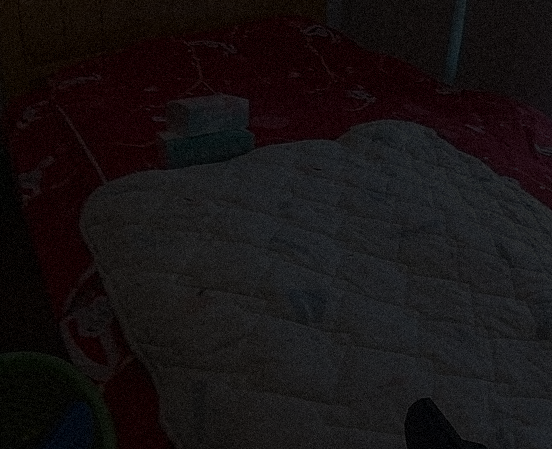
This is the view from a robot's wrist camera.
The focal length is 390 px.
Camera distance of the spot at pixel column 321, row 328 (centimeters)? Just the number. 32.2
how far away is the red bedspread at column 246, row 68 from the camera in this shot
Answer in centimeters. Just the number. 143.8
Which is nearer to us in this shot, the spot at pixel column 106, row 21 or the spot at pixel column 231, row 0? spot at pixel column 106, row 21
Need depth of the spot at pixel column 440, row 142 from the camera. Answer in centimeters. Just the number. 84.6
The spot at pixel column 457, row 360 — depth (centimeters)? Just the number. 30.2
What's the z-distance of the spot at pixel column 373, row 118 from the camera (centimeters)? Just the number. 98.7
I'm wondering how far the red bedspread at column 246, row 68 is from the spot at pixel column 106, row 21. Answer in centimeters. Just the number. 69.9
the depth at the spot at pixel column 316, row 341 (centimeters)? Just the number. 30.7
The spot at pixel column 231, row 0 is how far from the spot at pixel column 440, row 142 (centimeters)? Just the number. 145.4
